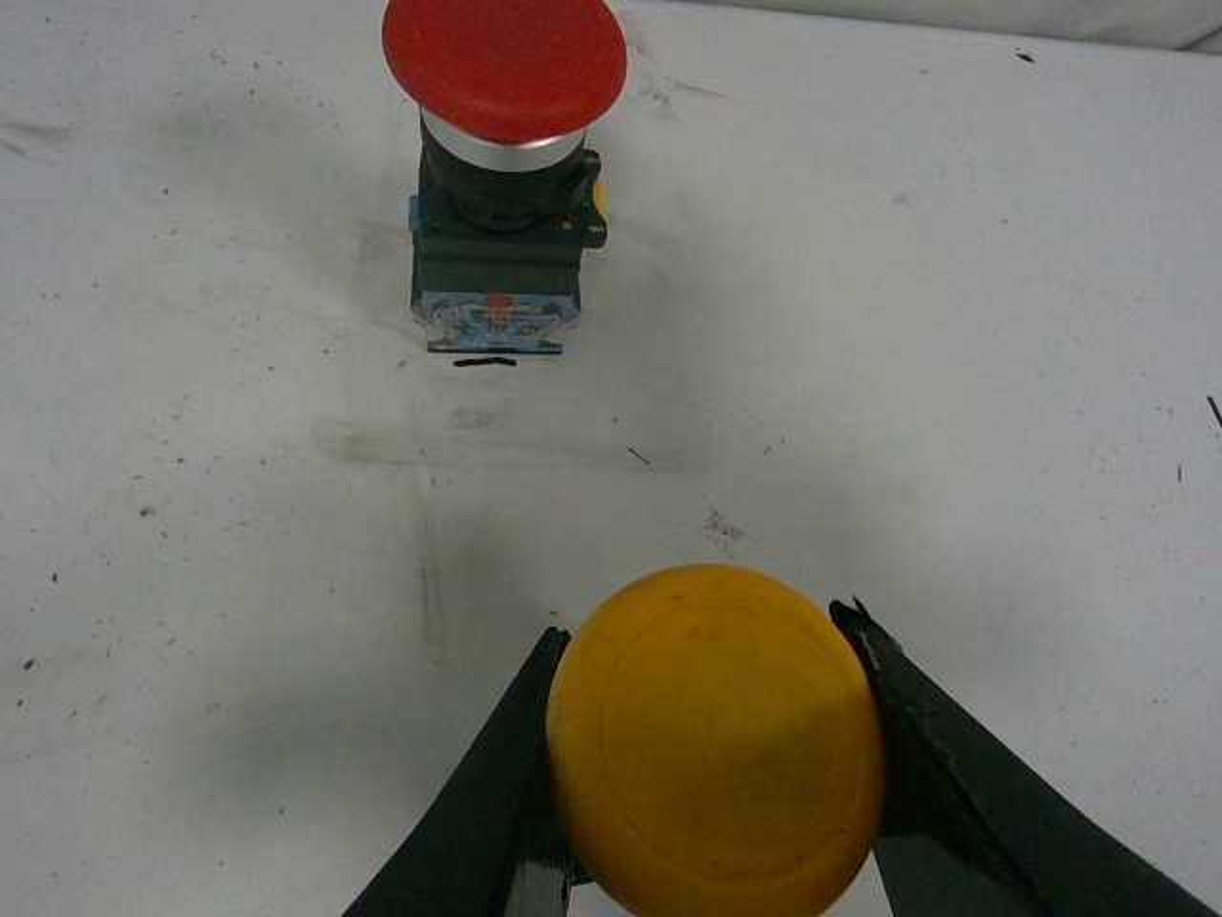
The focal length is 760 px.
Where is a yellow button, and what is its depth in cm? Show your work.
Pixel: (715, 740)
Edges: (548, 741), (881, 741)
Apparent span = 881 - 548 = 333 px
Physical span: about 3.5 cm
Distance from the camera = focal length * physical span / apparent span = 760 * 3.5 / 333 = 8.0 cm
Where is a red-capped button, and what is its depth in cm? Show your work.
Pixel: (520, 71)
Edges: (394, 72), (625, 72)
Apparent span = 625 - 394 = 231 px
Physical span: about 3.6 cm
Distance from the camera = focal length * physical span / apparent span = 760 * 3.6 / 231 = 11.8 cm
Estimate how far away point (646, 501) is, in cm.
17.5
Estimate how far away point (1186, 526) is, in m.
0.201
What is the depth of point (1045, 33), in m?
0.266
